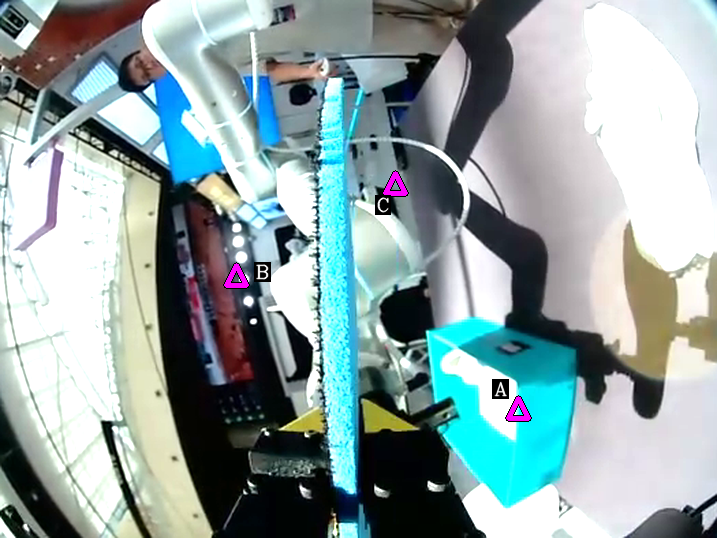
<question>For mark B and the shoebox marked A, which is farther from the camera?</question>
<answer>mark B</answer>
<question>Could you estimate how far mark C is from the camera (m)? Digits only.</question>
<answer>3.47</answer>
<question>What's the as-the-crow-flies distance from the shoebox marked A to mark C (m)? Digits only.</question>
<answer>3.38</answer>
